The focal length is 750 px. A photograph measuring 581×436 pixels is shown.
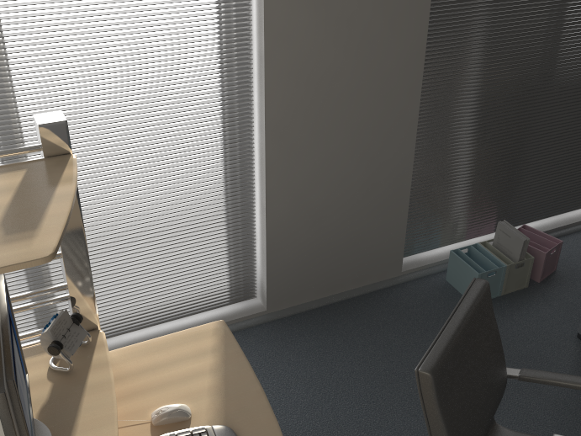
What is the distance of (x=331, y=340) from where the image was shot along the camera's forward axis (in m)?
3.60

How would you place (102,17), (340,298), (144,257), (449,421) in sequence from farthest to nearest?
(340,298) > (144,257) > (102,17) > (449,421)

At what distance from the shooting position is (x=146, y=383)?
2.30 m

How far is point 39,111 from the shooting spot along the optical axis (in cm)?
284

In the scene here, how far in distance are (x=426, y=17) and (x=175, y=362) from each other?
1905 millimetres

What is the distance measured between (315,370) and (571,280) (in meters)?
1.61

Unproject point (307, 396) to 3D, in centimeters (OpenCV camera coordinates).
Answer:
(7, 79, 327)

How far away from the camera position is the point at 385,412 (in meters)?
3.19

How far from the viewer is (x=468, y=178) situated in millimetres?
4005

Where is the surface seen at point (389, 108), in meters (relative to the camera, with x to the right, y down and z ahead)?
(0.46, -0.51, 3.46)

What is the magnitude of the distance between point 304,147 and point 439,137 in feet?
2.67

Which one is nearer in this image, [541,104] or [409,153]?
[409,153]

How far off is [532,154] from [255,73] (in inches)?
70.7

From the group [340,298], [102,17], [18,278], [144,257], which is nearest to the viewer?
[102,17]

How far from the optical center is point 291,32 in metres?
3.06

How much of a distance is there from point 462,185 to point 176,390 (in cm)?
227

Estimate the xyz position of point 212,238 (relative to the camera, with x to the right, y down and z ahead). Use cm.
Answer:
(-36, 10, 345)

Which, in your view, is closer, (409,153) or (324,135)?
(324,135)

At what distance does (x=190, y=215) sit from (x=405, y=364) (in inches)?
47.7

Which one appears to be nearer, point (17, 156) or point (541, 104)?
point (17, 156)

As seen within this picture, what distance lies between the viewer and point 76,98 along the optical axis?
2.87 m

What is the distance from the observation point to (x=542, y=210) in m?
4.41

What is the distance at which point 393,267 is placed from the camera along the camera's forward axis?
3973mm
